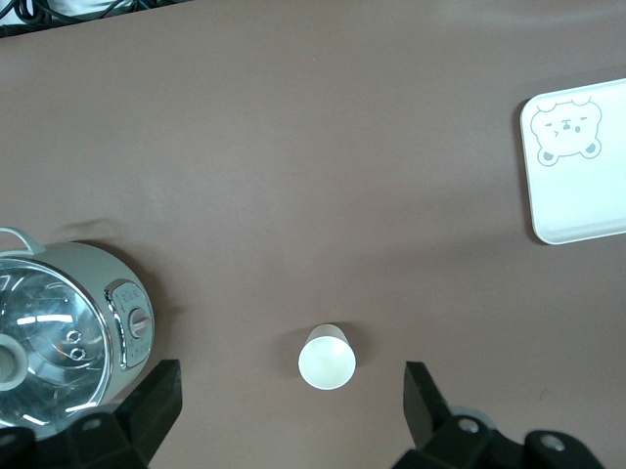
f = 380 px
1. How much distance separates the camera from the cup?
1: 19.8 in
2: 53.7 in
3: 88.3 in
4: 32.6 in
1
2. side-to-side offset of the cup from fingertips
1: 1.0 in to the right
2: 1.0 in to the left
1
